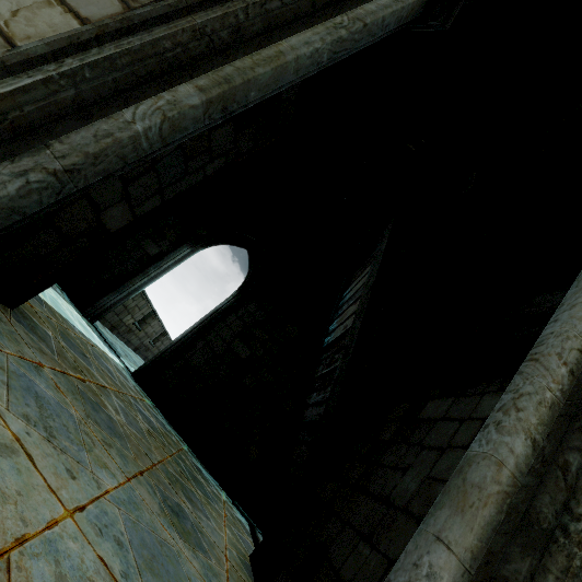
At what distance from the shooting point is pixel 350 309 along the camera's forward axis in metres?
7.80

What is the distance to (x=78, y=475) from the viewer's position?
2137 millimetres

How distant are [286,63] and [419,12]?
3.82ft

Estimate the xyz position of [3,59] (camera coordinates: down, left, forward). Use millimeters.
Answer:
(-687, 847, 1011)

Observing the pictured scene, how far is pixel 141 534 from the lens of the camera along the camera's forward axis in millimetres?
2333

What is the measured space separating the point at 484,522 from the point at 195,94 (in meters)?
1.71

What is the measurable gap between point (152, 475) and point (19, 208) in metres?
3.25

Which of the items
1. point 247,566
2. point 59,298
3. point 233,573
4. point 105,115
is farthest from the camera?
point 59,298

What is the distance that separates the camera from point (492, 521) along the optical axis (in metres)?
1.00

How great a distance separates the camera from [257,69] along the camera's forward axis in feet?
4.77

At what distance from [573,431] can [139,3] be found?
2.00m

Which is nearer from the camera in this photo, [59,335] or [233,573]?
[233,573]

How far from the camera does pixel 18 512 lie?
1.44 meters

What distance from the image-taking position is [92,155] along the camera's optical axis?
1190mm

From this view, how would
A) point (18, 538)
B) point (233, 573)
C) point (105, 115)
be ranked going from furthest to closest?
1. point (233, 573)
2. point (18, 538)
3. point (105, 115)

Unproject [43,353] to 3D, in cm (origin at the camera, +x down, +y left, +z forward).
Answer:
(56, 227, 329)

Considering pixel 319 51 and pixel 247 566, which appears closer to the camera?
pixel 319 51

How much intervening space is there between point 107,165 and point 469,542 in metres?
1.64

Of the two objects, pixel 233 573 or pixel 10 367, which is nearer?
pixel 10 367

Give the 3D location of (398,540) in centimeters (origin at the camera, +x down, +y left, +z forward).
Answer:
(183, -80, 267)

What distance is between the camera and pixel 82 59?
1.11m

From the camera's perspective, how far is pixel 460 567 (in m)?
0.95

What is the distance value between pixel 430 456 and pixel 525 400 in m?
2.44
